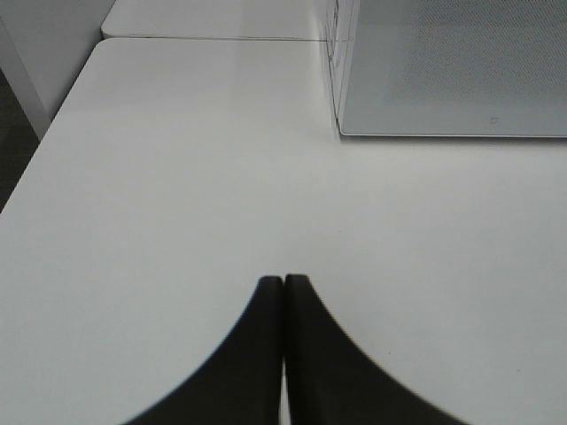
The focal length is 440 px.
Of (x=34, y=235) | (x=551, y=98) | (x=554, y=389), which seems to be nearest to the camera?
(x=554, y=389)

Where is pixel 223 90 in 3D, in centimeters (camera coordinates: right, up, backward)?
(-8.2, 14.5, -61.7)

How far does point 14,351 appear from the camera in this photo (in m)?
0.358

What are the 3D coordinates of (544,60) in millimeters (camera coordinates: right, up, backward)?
(268, 136, -451)

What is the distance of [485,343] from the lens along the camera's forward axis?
1.215 feet

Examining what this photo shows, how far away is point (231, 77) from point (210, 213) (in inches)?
10.34

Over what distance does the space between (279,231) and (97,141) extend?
264 mm

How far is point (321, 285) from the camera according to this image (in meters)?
0.404

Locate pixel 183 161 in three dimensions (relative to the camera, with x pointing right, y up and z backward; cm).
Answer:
(-11.6, 3.8, -51.7)

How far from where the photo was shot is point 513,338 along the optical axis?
373 mm

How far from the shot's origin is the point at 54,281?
1.326ft

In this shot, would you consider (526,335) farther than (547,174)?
No

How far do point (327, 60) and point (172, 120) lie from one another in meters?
0.260

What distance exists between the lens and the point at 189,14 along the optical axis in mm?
773

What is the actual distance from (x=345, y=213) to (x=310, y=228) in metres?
0.043

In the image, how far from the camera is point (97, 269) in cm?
41.3

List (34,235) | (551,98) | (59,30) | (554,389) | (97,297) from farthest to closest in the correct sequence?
(59,30)
(551,98)
(34,235)
(97,297)
(554,389)

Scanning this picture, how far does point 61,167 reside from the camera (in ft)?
1.665

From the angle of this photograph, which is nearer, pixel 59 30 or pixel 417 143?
pixel 417 143

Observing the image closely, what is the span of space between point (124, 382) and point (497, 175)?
0.438 metres

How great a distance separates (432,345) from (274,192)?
0.219 metres

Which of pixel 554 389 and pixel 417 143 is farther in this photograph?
pixel 417 143

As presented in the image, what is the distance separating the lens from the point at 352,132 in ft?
1.732
